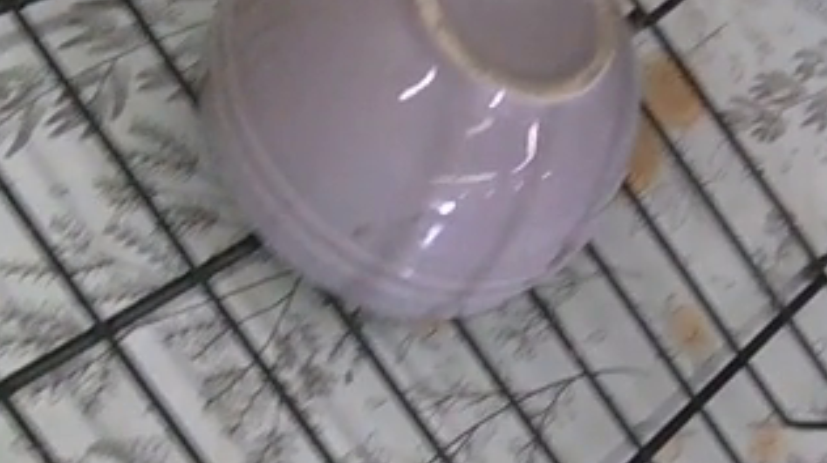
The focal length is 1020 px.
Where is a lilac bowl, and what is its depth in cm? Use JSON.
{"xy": [425, 95], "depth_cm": 21.6}
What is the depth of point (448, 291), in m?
0.247
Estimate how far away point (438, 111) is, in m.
0.217
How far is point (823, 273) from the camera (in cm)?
37.9
